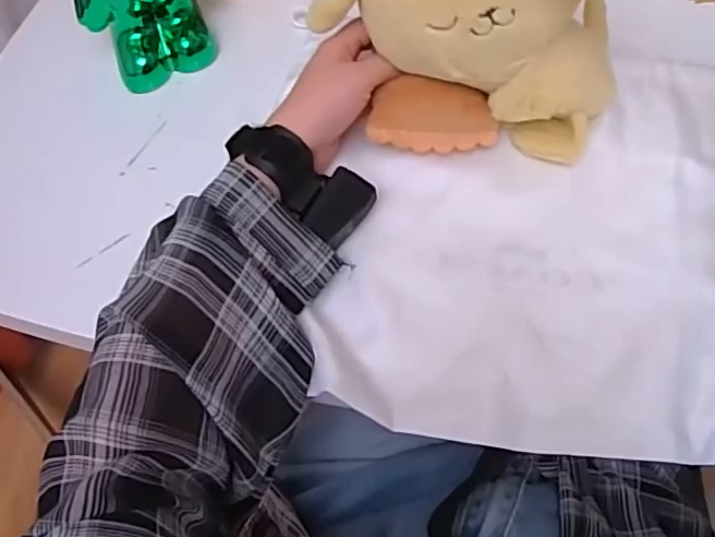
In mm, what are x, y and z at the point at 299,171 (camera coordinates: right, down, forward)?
(-37, -60, 418)

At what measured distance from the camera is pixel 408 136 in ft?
1.488

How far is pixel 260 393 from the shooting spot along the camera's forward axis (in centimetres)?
39.8

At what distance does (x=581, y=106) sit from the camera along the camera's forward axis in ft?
1.444

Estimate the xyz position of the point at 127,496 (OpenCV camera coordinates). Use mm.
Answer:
(-120, 115, 312)

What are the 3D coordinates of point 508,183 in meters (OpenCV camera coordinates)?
(0.107, -0.061, 0.466)

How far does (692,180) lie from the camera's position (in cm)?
44.8

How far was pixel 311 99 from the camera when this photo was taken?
431mm

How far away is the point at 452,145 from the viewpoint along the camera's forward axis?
0.460 meters

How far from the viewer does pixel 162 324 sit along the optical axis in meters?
0.363

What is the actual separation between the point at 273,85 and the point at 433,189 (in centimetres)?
17.5

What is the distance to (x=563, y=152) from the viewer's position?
45.0cm

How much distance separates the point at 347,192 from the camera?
0.432 metres
